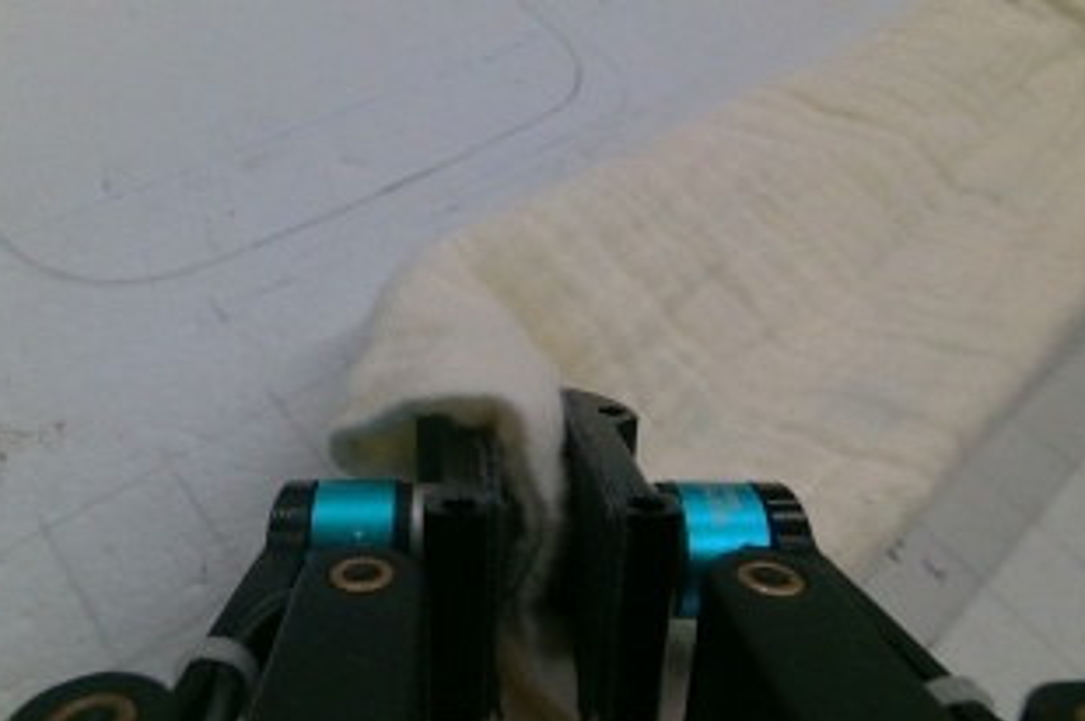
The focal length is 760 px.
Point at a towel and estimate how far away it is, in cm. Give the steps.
Location: (813, 278)
Edges: (574, 179), (944, 478)
Size in pixels = √((944 − 574)² + (478 − 179)²) = 476 px
Actual size ≈ 8.8 cm
Distance from the camera = focal length × actual size ÷ size in pixels = 760 × 8.8 ÷ 476 = 14.1 cm
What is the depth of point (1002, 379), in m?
0.147
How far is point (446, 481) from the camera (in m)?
0.086
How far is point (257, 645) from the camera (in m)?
0.069
